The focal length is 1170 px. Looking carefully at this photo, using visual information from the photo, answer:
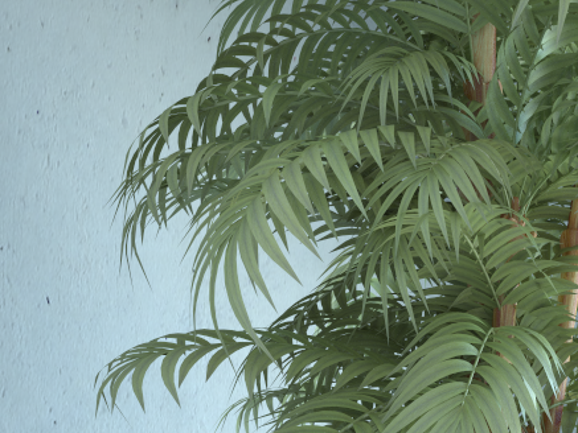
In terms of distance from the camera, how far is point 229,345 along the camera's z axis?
1.19 m

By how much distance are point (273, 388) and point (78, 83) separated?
74 cm

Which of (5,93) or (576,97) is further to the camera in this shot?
(5,93)

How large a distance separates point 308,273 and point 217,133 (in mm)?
363

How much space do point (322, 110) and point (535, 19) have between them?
10.1 inches

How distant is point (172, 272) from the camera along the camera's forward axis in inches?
91.3

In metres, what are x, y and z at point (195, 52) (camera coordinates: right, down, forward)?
(-0.18, -0.32, 2.37)

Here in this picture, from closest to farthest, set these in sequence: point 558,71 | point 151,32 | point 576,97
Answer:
1. point 576,97
2. point 558,71
3. point 151,32

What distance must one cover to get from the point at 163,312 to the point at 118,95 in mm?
422

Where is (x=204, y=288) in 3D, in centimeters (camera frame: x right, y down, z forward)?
(-17, 15, 236)

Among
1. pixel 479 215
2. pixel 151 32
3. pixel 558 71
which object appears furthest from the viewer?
pixel 151 32

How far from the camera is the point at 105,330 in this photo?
2.23 m

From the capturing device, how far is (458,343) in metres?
1.10

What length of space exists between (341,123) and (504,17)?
374mm

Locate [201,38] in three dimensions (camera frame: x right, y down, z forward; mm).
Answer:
(-171, -349, 2380)

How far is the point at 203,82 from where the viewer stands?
1.42 m

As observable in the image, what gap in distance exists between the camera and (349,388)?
1168 millimetres

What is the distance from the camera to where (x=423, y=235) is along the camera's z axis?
106 centimetres

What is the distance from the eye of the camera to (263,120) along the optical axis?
142 cm

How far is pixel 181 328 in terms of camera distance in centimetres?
233

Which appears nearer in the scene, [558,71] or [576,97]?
[576,97]

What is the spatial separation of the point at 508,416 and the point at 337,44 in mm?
613

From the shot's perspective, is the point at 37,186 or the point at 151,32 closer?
the point at 37,186
